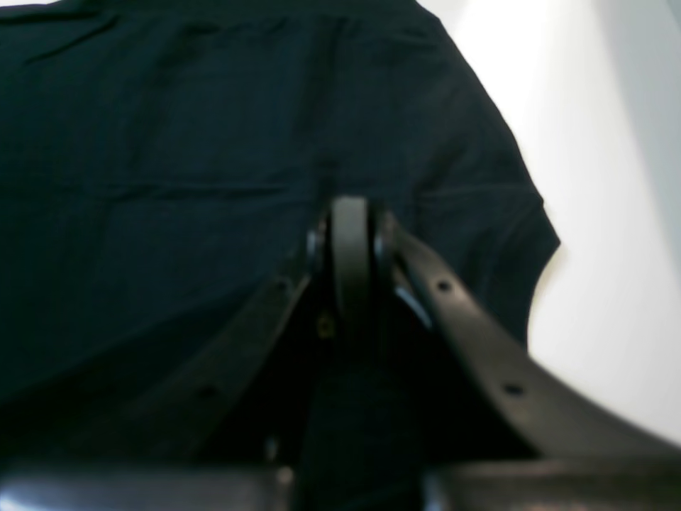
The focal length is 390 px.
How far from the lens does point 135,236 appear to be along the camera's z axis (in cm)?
21.7

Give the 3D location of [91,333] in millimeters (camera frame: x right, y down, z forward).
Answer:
(-119, 38, 195)

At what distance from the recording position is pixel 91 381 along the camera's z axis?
0.185 m

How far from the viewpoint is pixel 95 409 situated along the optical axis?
0.179 m

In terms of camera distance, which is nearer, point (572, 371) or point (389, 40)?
point (572, 371)

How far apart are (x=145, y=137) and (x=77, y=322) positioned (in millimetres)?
117

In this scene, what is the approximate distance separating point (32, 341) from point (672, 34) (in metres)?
0.461

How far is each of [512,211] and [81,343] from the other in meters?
0.231

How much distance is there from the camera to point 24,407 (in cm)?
18.1

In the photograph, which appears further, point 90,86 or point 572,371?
point 90,86

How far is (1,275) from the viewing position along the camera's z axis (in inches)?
8.29

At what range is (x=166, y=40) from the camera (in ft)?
0.938

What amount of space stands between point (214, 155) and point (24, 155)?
114mm

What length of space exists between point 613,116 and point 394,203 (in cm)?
16.5

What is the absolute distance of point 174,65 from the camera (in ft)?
0.901

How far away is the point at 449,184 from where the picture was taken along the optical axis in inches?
8.75

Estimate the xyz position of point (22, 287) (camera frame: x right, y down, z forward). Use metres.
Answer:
(-0.161, 0.016, 0.207)

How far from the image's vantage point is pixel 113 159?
241 mm

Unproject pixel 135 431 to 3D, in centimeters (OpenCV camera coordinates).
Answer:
(-2.6, 2.3, 5.2)

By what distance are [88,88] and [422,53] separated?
0.227m
